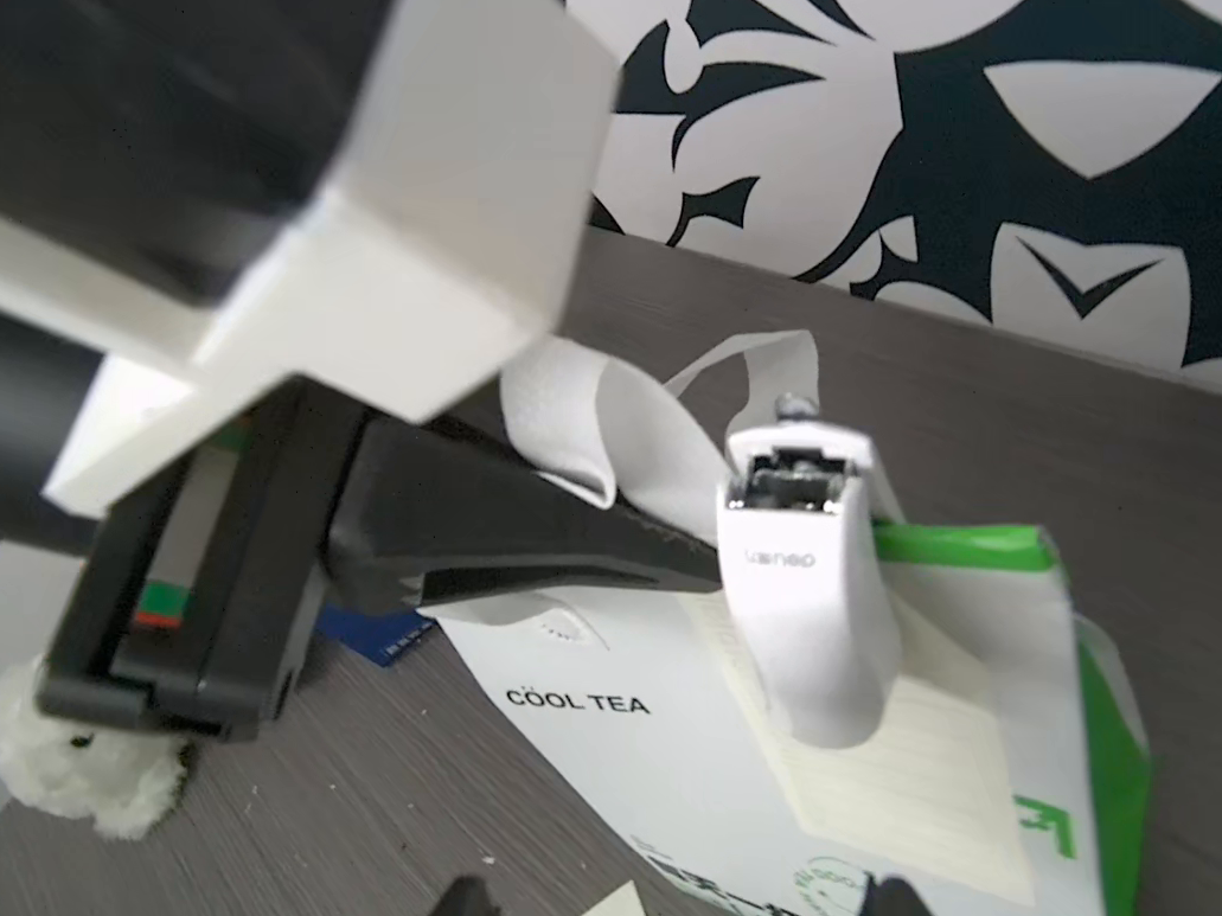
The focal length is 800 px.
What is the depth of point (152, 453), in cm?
9.7
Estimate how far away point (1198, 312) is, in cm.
45.8
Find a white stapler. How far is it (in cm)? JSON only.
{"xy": [806, 629], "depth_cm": 12.3}
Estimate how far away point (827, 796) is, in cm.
22.9
